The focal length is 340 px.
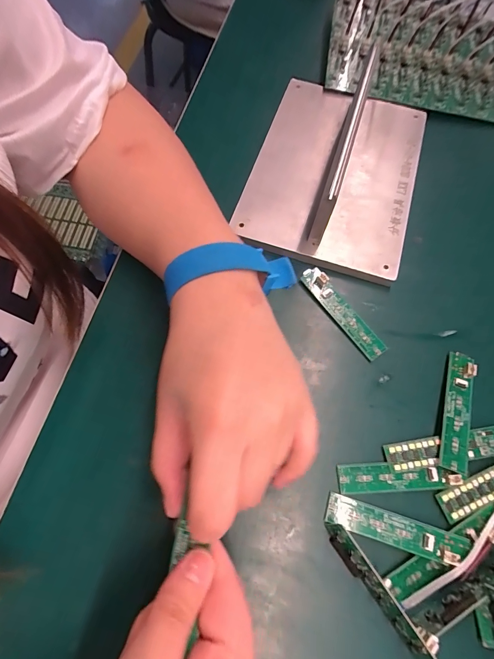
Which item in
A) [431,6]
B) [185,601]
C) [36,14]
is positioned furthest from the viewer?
[431,6]

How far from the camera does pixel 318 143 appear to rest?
0.308 metres

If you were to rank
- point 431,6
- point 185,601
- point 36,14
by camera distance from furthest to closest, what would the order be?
point 431,6 → point 36,14 → point 185,601

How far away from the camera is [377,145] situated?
32.3 centimetres

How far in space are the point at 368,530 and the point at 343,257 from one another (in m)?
0.192

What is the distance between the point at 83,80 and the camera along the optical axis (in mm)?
226

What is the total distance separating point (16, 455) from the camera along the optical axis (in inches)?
9.75

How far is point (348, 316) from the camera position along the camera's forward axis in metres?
0.260

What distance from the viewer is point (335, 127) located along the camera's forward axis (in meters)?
0.326

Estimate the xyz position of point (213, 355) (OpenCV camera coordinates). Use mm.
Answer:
(-16, 12, 160)

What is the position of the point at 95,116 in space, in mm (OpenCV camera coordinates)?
(-104, -146, 235)

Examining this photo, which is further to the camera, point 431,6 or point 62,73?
point 431,6

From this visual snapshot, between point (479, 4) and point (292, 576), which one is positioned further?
point (479, 4)

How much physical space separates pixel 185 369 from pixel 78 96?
0.203 meters

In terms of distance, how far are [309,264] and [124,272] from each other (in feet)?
0.474

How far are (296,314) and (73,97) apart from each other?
21.1cm

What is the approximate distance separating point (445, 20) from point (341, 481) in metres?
0.429

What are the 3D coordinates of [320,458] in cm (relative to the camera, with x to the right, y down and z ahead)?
(4.9, 8.5, 22.5)

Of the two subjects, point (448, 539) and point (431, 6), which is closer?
point (448, 539)

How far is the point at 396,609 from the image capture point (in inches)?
7.28

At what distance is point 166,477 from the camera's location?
0.562 ft

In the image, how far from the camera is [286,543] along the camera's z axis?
0.208 metres

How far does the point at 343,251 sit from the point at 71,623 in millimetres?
296
